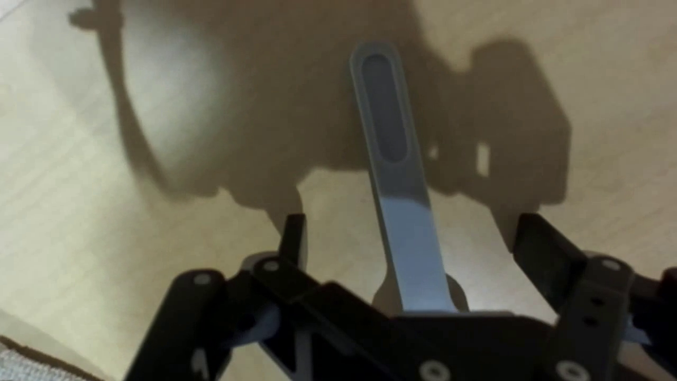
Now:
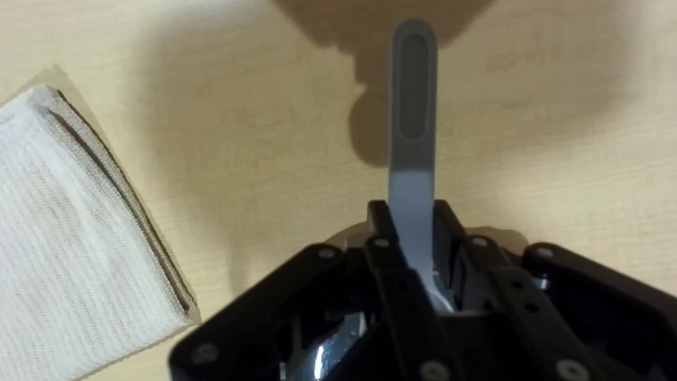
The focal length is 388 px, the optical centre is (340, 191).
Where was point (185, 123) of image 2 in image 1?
hidden
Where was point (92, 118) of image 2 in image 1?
[66, 349]
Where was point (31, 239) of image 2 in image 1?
out of view
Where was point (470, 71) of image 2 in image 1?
[606, 62]
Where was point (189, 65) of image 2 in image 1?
[163, 229]
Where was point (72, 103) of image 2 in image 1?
[31, 340]
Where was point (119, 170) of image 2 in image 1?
out of view
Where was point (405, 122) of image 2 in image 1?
moved
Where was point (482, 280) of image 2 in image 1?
on the gripper
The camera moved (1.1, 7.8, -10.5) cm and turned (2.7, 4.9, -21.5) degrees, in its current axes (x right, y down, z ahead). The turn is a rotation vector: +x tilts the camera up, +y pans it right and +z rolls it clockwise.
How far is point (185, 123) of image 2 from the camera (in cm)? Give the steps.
Match in image 1: hidden, so can't triangulate
Depth by eye ≈ 27.3 cm
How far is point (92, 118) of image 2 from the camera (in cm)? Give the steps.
Match in image 1: (66, 349)
Lens distortion: small
Without the rotation = (66, 349) rotated by (-2.7, -4.9, 21.5) degrees = (-38, 254)
Shift in y = 254 - 118 = 136 px
Pixels from centre = 254 - 191 = 63 px
Depth = (focal length · move down - pixels from centre · move ahead) / shift = (388 · 7.8 - 63 · (-10.5)) / 136 = (3026.4 - (-661.5)) / 136 = 3687.9 / 136 = 27.1 cm
